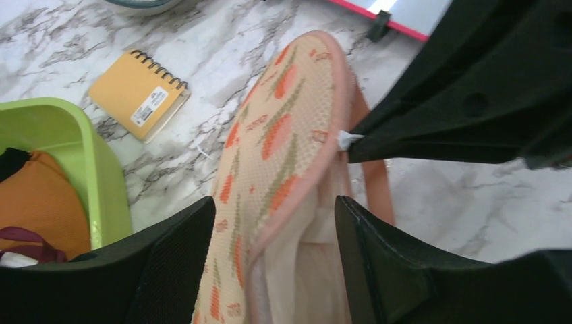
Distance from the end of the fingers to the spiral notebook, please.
about 11.1 inches
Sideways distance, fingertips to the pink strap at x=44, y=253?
7.9 inches left
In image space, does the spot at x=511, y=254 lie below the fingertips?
yes
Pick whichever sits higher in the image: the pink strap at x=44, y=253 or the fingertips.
the fingertips
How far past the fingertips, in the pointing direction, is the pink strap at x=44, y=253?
about 0.8 inches
